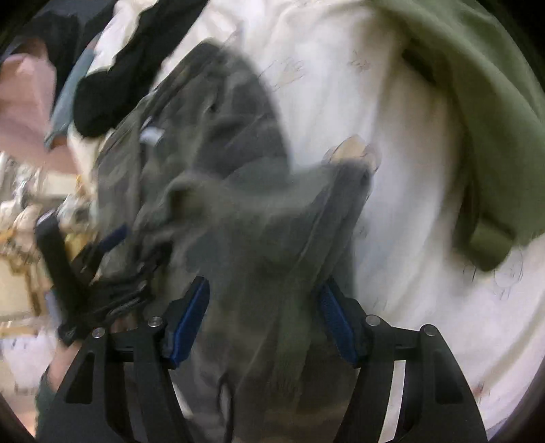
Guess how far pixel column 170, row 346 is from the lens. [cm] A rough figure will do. 7
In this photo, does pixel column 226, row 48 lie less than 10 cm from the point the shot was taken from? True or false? false
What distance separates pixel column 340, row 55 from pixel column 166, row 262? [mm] 270
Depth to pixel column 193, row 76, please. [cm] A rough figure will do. 21
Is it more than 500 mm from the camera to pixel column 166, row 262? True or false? false
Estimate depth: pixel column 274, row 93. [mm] 170
